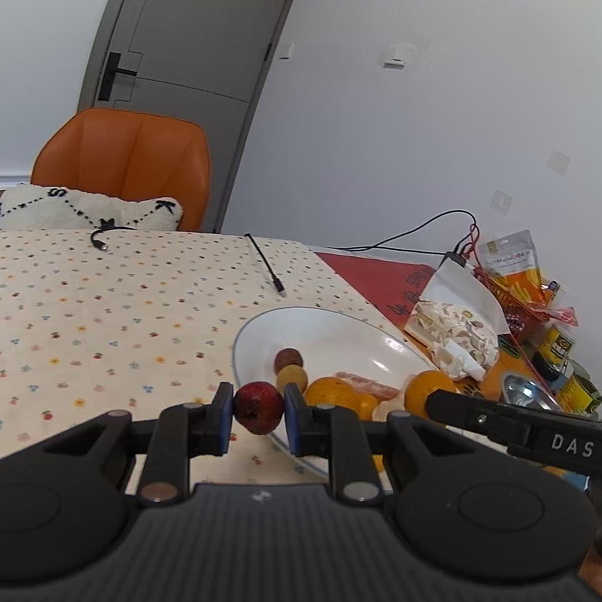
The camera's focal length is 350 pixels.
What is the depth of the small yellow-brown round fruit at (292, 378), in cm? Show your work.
Real span ~ 2.4 cm
Endpoints: (276, 380), (307, 377)
Span in the image = sqrt((307 - 276)**2 + (380 - 377)**2) = 31 px
Distance from the camera = focal length * real span / span in the image = 350 * 2.4 / 31 = 27.1 cm
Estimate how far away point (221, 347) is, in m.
0.315
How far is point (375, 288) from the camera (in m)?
0.577
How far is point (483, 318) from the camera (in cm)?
40.5
